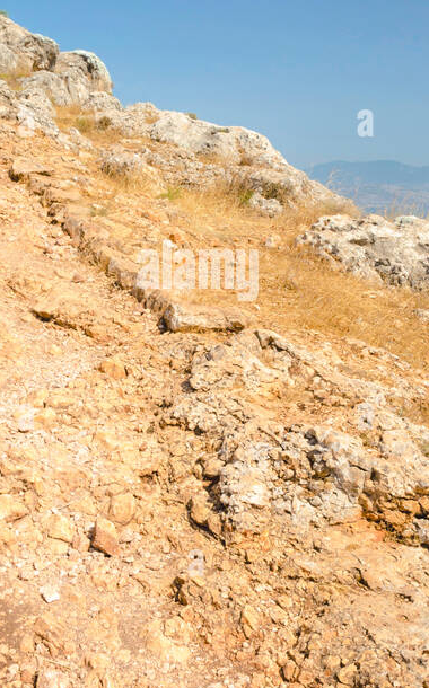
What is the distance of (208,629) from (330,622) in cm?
72

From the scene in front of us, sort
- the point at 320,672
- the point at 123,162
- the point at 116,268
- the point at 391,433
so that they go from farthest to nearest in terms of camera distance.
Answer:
the point at 123,162, the point at 116,268, the point at 391,433, the point at 320,672

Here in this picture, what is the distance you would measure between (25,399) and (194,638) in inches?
98.7

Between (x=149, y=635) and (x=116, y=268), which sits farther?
(x=116, y=268)

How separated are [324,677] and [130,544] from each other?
151 centimetres

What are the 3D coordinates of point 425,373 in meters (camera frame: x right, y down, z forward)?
(2.32, 0.31, 7.17)

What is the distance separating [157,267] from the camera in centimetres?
811

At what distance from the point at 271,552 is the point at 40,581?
1482 mm

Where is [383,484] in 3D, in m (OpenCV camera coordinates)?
(1.20, 0.99, 4.64)

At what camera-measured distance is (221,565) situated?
167 inches

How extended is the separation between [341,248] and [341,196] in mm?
4553

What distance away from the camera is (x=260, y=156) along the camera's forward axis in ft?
51.5

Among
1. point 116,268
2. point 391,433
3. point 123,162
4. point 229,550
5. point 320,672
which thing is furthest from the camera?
point 123,162

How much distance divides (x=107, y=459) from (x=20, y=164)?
7.59 metres

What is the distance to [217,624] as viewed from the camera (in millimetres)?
3916

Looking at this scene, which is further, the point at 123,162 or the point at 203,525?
the point at 123,162

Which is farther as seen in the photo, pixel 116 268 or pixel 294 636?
pixel 116 268

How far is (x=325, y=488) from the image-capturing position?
463 centimetres

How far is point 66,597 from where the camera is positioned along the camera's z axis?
393 cm

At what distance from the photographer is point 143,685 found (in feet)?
11.6

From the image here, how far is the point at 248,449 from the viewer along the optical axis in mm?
4902

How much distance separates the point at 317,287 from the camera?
28.5 feet

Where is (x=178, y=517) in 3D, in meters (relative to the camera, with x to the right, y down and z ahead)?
(-0.26, 1.23, 4.64)
